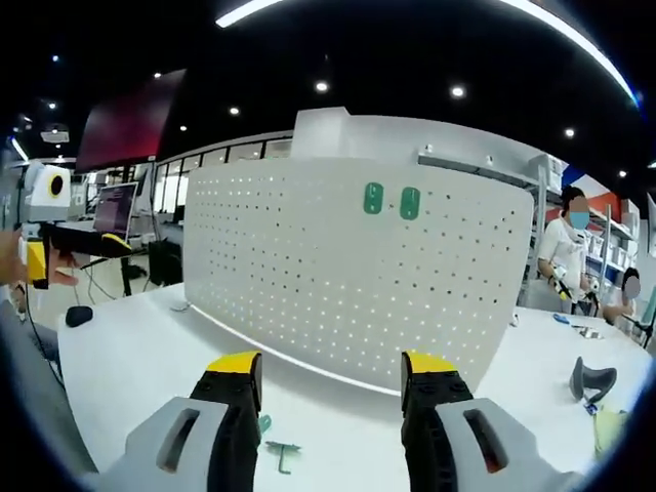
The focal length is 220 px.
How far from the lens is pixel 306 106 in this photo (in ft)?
9.246

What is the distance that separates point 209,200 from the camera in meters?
0.420

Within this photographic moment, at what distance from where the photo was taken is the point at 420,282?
28.1cm

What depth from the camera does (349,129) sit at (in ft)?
8.738

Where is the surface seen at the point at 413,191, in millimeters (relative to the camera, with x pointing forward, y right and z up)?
(271, 111, 85)

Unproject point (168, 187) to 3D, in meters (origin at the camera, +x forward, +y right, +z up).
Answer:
(4.519, -4.478, 1.835)

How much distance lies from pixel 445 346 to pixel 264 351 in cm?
33.8

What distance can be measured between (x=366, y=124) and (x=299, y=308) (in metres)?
2.966

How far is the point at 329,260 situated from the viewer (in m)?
0.328

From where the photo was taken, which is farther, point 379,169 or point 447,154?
point 447,154

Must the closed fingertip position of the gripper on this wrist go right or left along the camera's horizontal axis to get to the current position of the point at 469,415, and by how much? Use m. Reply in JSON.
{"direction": "right", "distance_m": 0.032}

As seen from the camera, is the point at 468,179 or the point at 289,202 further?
the point at 289,202

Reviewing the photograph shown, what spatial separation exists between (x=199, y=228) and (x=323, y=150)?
245.2 centimetres

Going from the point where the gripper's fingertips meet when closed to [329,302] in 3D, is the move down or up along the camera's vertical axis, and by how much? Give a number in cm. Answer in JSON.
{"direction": "down", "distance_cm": 2.2}

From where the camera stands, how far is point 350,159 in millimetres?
298

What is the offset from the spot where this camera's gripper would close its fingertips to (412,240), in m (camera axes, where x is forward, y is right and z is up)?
(0.152, 0.099, 0.073)

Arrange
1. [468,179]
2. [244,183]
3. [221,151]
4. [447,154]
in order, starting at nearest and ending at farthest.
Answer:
[468,179], [244,183], [447,154], [221,151]

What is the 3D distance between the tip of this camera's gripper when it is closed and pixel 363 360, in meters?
0.236

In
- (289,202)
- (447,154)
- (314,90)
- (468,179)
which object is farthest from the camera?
(314,90)

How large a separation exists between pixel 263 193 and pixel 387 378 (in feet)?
1.268

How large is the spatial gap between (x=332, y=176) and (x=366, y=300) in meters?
0.192

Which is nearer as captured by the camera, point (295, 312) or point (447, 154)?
point (295, 312)

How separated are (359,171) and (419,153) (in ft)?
6.447

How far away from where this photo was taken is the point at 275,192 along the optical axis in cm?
35.1

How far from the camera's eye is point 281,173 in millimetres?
343

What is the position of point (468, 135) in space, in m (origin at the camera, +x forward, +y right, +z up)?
(2.123, 1.814, 1.558)

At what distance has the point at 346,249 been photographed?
1.037 feet
